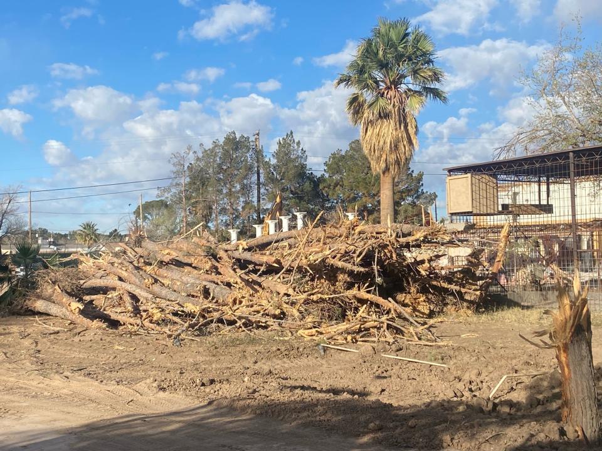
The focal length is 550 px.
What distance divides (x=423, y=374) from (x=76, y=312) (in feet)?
28.0

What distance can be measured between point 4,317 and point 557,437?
540 inches

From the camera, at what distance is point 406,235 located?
1213 cm

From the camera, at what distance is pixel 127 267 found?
43.4ft

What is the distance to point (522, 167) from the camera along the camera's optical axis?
15594mm

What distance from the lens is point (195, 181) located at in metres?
34.6

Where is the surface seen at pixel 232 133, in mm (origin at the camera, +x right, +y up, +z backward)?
(-4437, 5936, -35438)

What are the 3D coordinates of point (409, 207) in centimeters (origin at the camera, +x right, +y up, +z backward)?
(578, 95, -2928)

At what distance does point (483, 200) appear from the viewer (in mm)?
18047

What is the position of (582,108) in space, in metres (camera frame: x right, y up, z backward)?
(9.75, 4.05, -19.02)

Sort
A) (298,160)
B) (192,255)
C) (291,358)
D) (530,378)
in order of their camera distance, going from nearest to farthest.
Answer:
(530,378) → (291,358) → (192,255) → (298,160)

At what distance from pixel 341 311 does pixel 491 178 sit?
31.6ft

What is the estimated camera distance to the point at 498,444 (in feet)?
15.2

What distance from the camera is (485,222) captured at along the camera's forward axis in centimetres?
1830

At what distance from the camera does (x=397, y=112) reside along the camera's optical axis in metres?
20.3

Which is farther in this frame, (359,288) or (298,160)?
(298,160)

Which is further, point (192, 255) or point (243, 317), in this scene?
point (192, 255)

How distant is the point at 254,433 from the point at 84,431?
1694mm

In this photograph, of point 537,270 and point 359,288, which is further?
point 537,270

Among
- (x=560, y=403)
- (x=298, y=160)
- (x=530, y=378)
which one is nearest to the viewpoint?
(x=560, y=403)

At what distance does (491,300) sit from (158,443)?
11246 millimetres

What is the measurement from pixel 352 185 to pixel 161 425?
26024 mm

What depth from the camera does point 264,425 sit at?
5.49 meters
